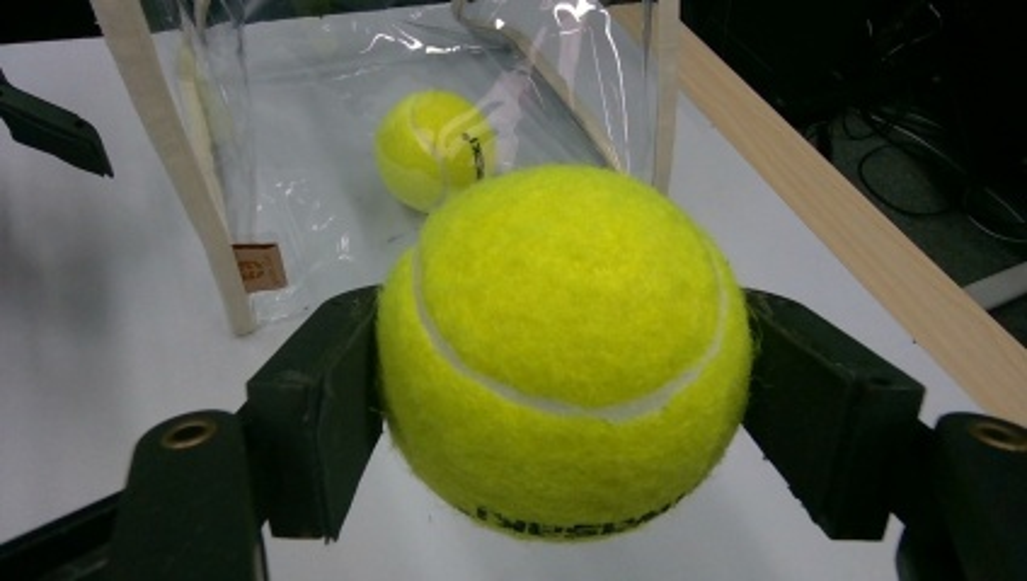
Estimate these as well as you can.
> What width must the gripper clear to close on the tennis ball at [565, 344]? Answer in inches.
1.9
> Tell me the distance from the viewpoint to the tennis ball at [565, 344]. Answer in inches.
2.2
